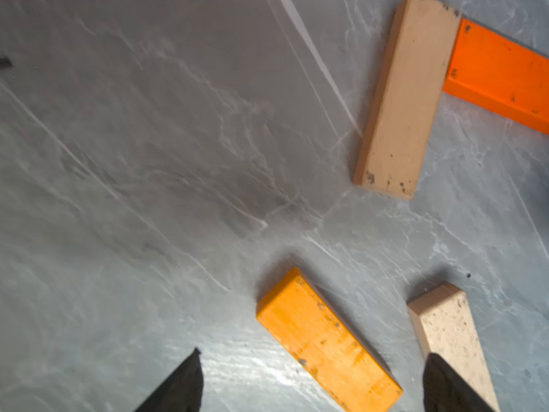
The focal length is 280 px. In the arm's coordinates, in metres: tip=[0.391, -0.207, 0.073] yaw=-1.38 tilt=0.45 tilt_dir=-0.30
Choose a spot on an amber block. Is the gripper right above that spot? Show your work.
Amber block: pixel (326, 346)
Going straight down, the gripper lands at: (296, 316)
Gap right in the image ≈ 0.015 m
Gap up in the image ≈ -0.016 m
Image right, in the arm's axes = (cos(yaw), sin(yaw)) = (cos(-1.38), sin(-1.38)) = (0.190, -0.982)
Image up, in the arm's axes = (-sin(yaw), cos(yaw)) = (0.982, 0.190)
Move = gap right × image right + gap up × image up = 0.015 × (0.190, -0.982) + (-0.016) × (0.982, 0.190) = (-0.013, -0.018) m
Target = tip + move = (0.391, -0.207) + (-0.013, -0.018) = (0.378, -0.225) m
Distance to move = √((-0.013)² + (-0.018)²) = 0.022 m
Lined up (within 0.02 m)? 0.022 ≥ 0.02, so no
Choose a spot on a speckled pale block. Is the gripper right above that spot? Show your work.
Speckled pale block: pixel (450, 338)
Going straight down, the gripper lands at: (296, 316)
Gap right in the image ≈ 0.084 m
Gap up in the image ≈ -0.019 m
Image right, in the arm's axes = (cos(yaw), sin(yaw)) = (cos(-1.38), sin(-1.38)) = (0.190, -0.982)
Image up, in the arm's axes = (-sin(yaw), cos(yaw)) = (0.982, 0.190)
Move = gap right × image right + gap up × image up = 0.084 × (0.190, -0.982) + (-0.019) × (0.982, 0.190) = (-0.003, -0.086) m
Target = tip + move = (0.391, -0.207) + (-0.003, -0.086) = (0.388, -0.293) m
Distance to move = √((-0.003)² + (-0.086)²) = 0.086 m
Lined up (within 0.02 m)? 0.086 ≥ 0.02, so no
